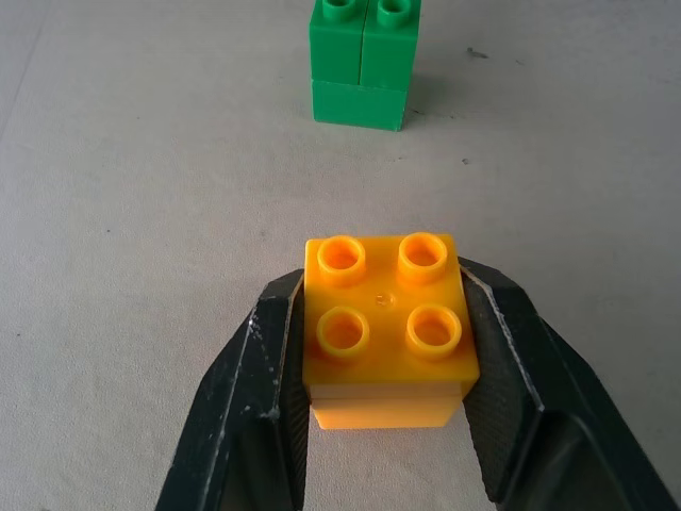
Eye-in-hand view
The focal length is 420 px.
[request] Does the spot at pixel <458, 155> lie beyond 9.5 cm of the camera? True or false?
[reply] True.
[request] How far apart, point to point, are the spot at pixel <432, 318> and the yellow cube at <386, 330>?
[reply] Approximately 1 cm.
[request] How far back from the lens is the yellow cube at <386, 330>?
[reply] Approximately 8 cm.
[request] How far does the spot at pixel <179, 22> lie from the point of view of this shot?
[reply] Approximately 17 cm.
